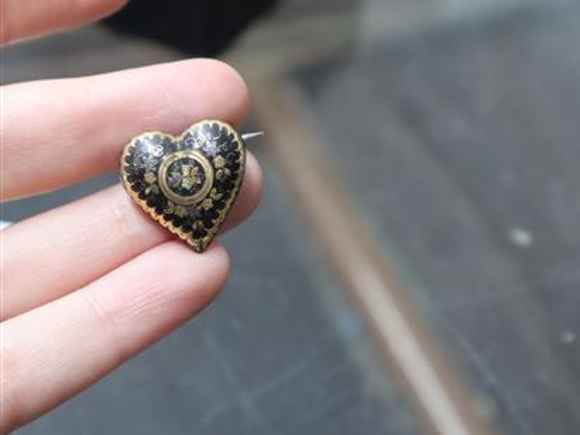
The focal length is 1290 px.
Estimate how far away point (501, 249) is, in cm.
28.4
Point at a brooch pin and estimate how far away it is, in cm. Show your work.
Pixel: (186, 178)
Endpoints: (127, 192), (244, 164)
Size in the image = √((244 − 127)² + (192 − 164)²) = 120 px
Physical size ≈ 2.1 cm
Depth = focal length × physical size / size in the image = 1290 × 2.1 / 120 = 22.6 cm
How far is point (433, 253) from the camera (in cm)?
28.2
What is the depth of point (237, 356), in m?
0.258
